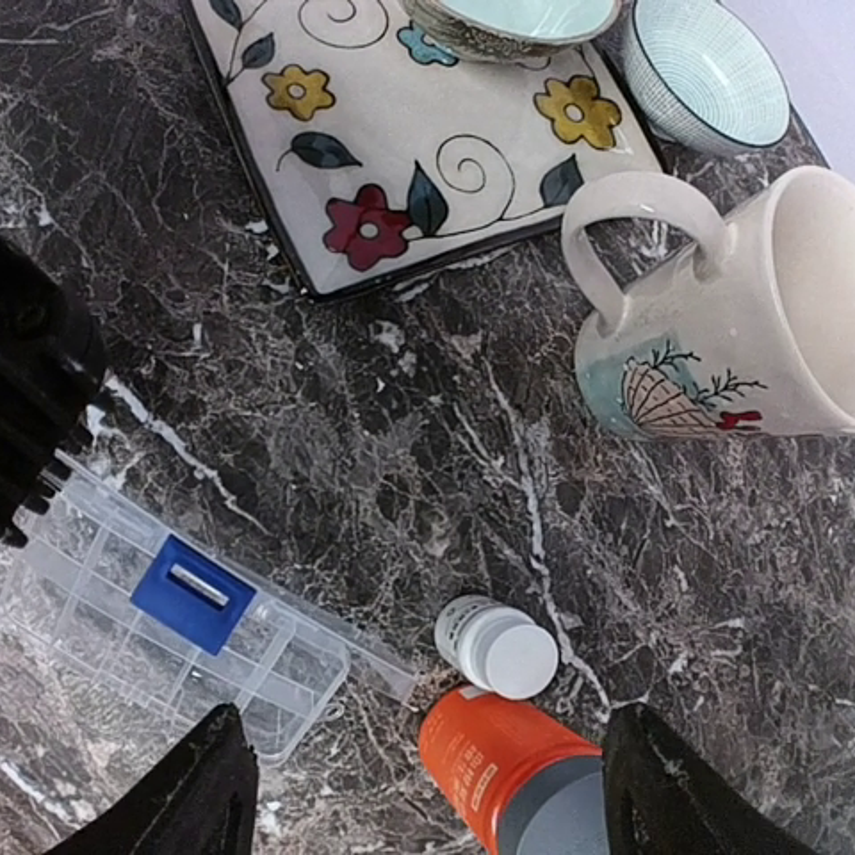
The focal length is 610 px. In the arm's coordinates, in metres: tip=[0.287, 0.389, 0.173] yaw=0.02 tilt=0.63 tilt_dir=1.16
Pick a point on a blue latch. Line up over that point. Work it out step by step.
Blue latch: at (186, 588)
Where the gripper would land: (320, 598)
Offset right in the picture ≈ -0.045 m
Offset up in the picture ≈ 0.020 m
Picture right, in the arm's axes = (cos(yaw), sin(yaw)) = (cos(0.02), sin(0.02)) = (1.000, 0.020)
Picture up, in the arm's axes = (-sin(yaw), cos(yaw)) = (-0.020, 1.000)
Move = offset right × picture right + offset up × picture up = -0.045 × (1.000, 0.020) + 0.020 × (-0.020, 1.000) = (-0.045, 0.019) m
Target = tip + move = (0.287, 0.389) + (-0.045, 0.019) = (0.242, 0.408) m
Distance to move = √((-0.045)² + 0.019²) = 0.049 m
Lined up before the move (within 0.02 m)? 0.049 ≥ 0.02, so no
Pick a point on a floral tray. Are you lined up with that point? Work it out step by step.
Floral tray: at (399, 159)
Where the gripper would land: (320, 598)
Offset right in the picture ≈ 0.030 m
Offset up in the picture ≈ 0.195 m
Picture right, in the arm's axes = (cos(yaw), sin(yaw)) = (cos(0.02), sin(0.02)) = (1.000, 0.020)
Picture up, in the arm's axes = (-sin(yaw), cos(yaw)) = (-0.020, 1.000)
Move = offset right × picture right + offset up × picture up = 0.030 × (1.000, 0.020) + 0.195 × (-0.020, 1.000) = (0.026, 0.196) m
Target = tip + move = (0.287, 0.389) + (0.026, 0.196) = (0.313, 0.585) m
Distance to move = √(0.026² + 0.196²) = 0.198 m
Lined up (within 0.02 m)? 0.198 ≥ 0.02, so no
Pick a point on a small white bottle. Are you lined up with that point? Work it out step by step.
Small white bottle: at (506, 654)
Where the gripper would land: (320, 598)
Offset right in the picture ≈ 0.058 m
Offset up in the picture ≈ -0.013 m
Picture right, in the arm's axes = (cos(yaw), sin(yaw)) = (cos(0.02), sin(0.02)) = (1.000, 0.020)
Picture up, in the arm's axes = (-sin(yaw), cos(yaw)) = (-0.020, 1.000)
Move = offset right × picture right + offset up × picture up = 0.058 × (1.000, 0.020) + (-0.013) × (-0.020, 1.000) = (0.058, -0.012) m
Target = tip + move = (0.287, 0.389) + (0.058, -0.012) = (0.345, 0.377) m
Distance to move = √(0.058² + (-0.012)²) = 0.059 m
Lined up (within 0.02 m)? 0.059 ≥ 0.02, so no
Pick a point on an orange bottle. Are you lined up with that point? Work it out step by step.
Orange bottle: at (522, 779)
Where the gripper would land: (320, 598)
Offset right in the picture ≈ 0.050 m
Offset up in the picture ≈ -0.048 m
Picture right, in the arm's axes = (cos(yaw), sin(yaw)) = (cos(0.02), sin(0.02)) = (1.000, 0.020)
Picture up, in the arm's axes = (-sin(yaw), cos(yaw)) = (-0.020, 1.000)
Move = offset right × picture right + offset up × picture up = 0.050 × (1.000, 0.020) + (-0.048) × (-0.020, 1.000) = (0.051, -0.047) m
Target = tip + move = (0.287, 0.389) + (0.051, -0.047) = (0.338, 0.342) m
Distance to move = √(0.051² + (-0.047)²) = 0.069 m
Lined up (within 0.02 m)? 0.069 ≥ 0.02, so no
